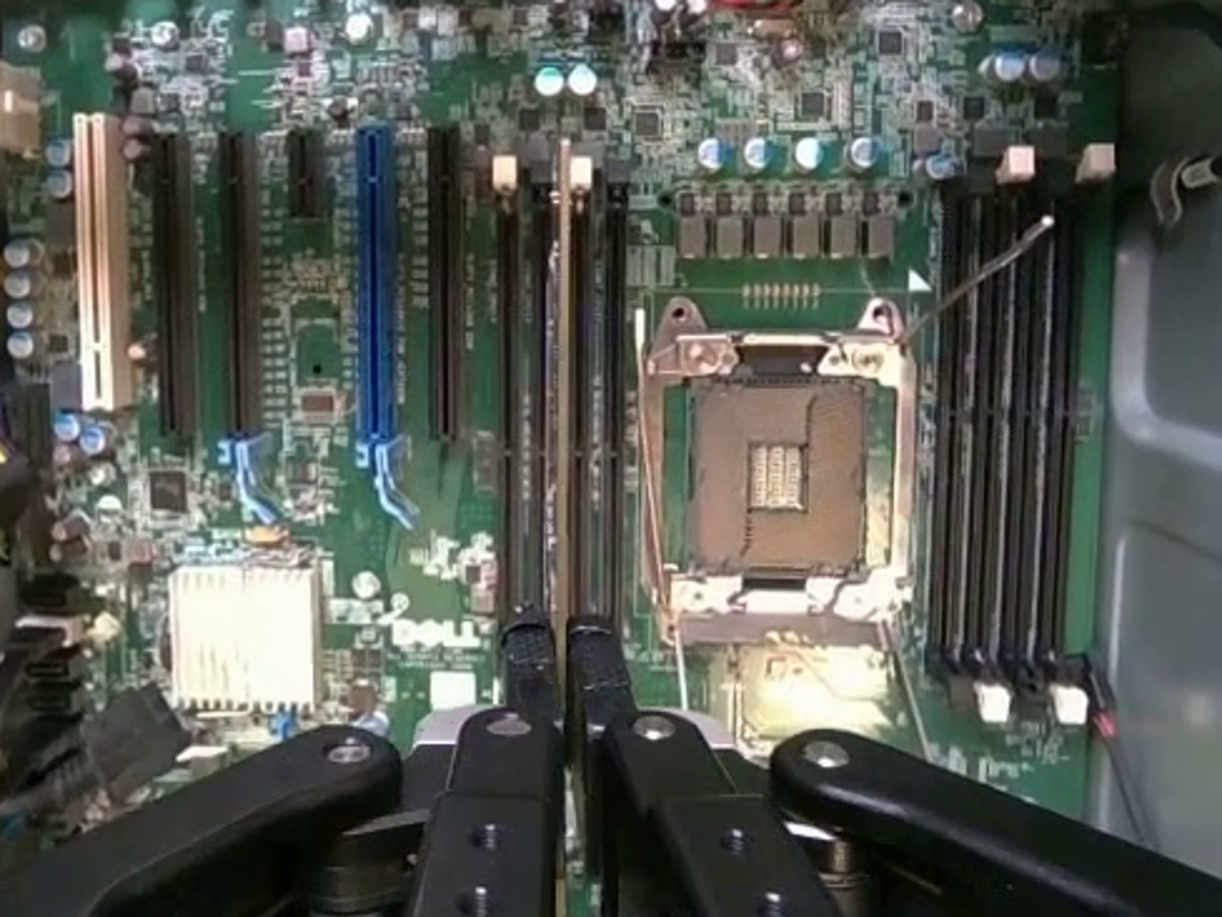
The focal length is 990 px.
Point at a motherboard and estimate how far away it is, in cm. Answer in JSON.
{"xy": [441, 306], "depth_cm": 28.7}
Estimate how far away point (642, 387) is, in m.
0.283
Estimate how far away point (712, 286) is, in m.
0.282
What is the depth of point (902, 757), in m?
0.100
